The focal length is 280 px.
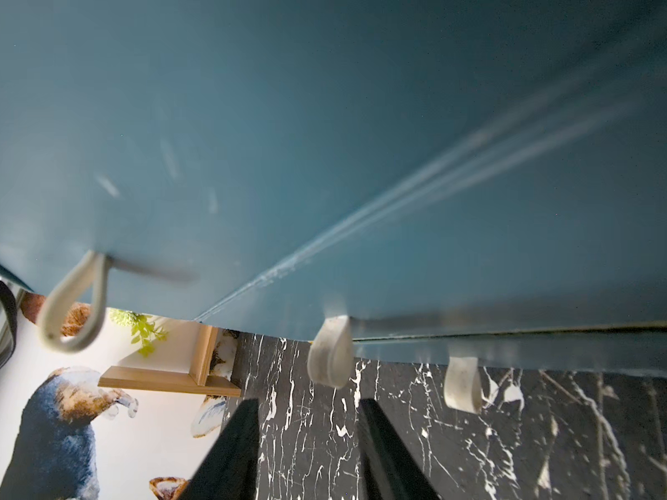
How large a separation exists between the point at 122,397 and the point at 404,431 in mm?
582

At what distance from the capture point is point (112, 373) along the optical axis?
43.6 cm

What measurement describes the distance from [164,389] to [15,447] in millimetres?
278

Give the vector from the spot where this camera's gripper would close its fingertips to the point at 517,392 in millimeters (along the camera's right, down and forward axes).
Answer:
(103, 17, 60)

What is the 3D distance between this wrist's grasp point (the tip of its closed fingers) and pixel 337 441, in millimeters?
194

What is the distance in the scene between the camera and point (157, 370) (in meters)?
0.544

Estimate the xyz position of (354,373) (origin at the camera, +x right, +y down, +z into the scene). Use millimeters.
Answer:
(18, 106, 259)

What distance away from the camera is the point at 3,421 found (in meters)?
0.416

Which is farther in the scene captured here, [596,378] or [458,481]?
[458,481]

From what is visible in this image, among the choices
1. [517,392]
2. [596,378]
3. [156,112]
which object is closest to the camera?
[156,112]

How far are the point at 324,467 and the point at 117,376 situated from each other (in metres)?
0.381

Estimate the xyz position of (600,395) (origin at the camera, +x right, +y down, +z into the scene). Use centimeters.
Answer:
(11.4, 5.8, 13.1)

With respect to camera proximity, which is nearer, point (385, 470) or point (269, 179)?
point (269, 179)

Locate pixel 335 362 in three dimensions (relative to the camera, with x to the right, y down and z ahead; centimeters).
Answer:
(0.0, 3.6, 9.6)

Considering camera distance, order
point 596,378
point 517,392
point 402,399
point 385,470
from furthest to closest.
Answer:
point 402,399 → point 517,392 → point 596,378 → point 385,470

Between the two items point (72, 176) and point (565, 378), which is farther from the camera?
point (565, 378)

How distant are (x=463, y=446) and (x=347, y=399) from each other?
4.41 inches

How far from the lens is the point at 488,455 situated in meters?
0.157

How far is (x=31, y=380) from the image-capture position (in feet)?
1.456

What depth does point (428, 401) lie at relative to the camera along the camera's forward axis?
0.193 meters

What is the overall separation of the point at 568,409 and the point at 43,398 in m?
0.718

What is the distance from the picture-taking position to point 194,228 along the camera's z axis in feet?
0.145

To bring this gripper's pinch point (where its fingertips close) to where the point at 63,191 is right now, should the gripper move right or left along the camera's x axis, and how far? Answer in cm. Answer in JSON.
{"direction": "left", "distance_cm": 3.3}

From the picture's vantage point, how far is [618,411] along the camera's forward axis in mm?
125

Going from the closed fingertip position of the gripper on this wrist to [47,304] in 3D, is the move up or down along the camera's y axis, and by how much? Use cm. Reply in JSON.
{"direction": "up", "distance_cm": 4.1}

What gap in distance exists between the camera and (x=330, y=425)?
0.876 ft

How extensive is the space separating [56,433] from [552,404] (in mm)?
712
